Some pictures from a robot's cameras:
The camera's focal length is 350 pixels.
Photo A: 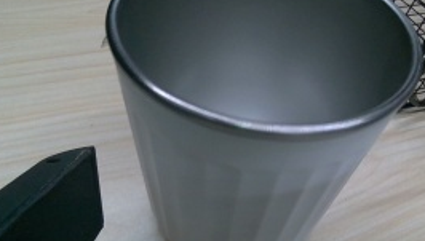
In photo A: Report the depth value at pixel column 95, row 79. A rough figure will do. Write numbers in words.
Two hundred twenty-seven millimetres
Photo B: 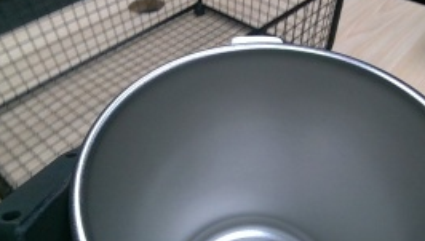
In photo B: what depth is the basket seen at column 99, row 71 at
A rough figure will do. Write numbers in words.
Four hundred one millimetres
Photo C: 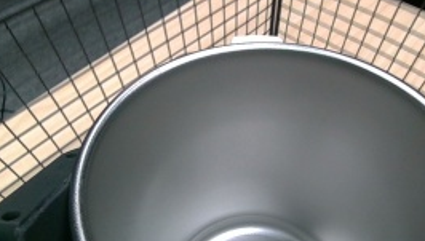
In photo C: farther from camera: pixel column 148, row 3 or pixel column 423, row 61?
Pixel column 148, row 3
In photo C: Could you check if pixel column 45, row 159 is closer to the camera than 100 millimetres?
No
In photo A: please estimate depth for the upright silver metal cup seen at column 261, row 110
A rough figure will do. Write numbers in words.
One hundred fifty-six millimetres
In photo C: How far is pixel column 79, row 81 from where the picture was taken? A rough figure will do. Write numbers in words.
Three hundred sixty-two millimetres
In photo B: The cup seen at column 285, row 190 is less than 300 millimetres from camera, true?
Yes
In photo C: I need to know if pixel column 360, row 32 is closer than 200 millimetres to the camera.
No
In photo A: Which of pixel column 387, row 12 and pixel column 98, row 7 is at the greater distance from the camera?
Pixel column 98, row 7
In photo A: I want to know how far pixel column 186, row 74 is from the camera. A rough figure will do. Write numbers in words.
One hundred forty-two millimetres
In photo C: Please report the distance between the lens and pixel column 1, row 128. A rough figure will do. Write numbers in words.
Three hundred twenty-nine millimetres
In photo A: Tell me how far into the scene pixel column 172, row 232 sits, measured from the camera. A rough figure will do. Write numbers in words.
One hundred thirty-six millimetres
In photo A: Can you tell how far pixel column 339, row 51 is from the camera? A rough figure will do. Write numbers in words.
One hundred twenty-six millimetres
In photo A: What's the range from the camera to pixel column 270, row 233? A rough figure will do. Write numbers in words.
One hundred thirteen millimetres
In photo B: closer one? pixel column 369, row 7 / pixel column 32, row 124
Pixel column 32, row 124
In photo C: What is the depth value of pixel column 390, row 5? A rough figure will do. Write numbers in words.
Four hundred fourteen millimetres
